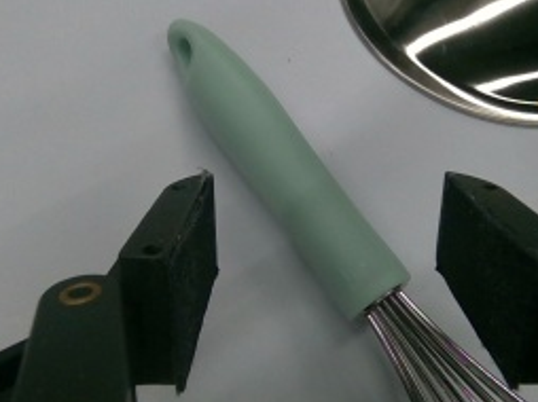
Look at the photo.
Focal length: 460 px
Determine whether the green handle must move left or right to become horizontally centred in the image. Left
is a 0.04 meters opening between the fingers too small for the green handle? Answer yes or no. No
